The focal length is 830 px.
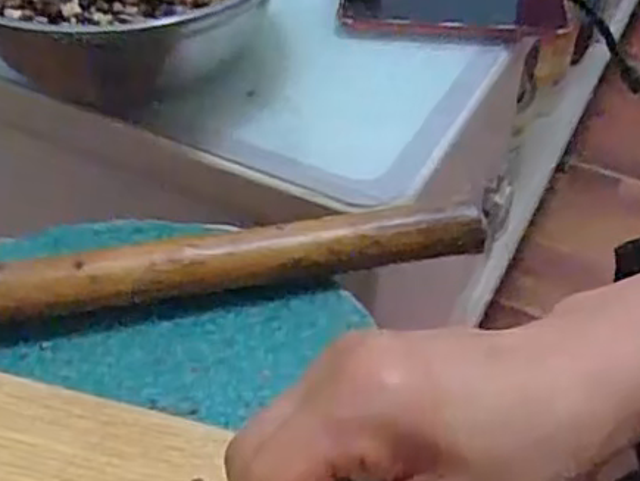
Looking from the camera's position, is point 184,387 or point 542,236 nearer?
point 184,387

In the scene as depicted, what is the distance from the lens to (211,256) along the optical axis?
1.278 feet

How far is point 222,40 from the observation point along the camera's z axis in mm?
462

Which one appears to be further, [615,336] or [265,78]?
[265,78]

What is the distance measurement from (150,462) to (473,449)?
14.3 centimetres

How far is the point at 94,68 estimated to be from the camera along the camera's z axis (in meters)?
0.45

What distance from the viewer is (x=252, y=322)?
0.39 meters

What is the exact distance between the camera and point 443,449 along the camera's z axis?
23.5 cm

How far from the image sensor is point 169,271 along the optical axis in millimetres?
386

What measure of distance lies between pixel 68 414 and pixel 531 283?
74.5cm

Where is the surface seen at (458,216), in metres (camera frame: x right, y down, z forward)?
(0.069, -0.012, 0.409)

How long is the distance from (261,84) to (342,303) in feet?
0.57

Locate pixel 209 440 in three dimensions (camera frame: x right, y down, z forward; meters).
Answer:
(-0.043, 0.078, 0.331)

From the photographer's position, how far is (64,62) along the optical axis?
1.473 feet

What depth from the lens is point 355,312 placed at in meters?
0.40

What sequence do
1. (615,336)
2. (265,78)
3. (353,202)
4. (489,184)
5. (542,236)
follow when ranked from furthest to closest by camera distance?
(542,236) → (489,184) → (265,78) → (353,202) → (615,336)

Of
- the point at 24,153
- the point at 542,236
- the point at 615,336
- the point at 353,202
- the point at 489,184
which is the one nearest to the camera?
the point at 615,336

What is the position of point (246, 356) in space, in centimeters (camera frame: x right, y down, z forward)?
(-3.3, 5.3, 38.1)

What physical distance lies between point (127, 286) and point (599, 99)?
2.956 ft

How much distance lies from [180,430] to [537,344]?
15.0 centimetres

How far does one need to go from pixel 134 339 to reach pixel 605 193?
0.83 metres

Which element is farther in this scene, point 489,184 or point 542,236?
point 542,236

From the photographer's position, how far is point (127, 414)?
34.2 centimetres
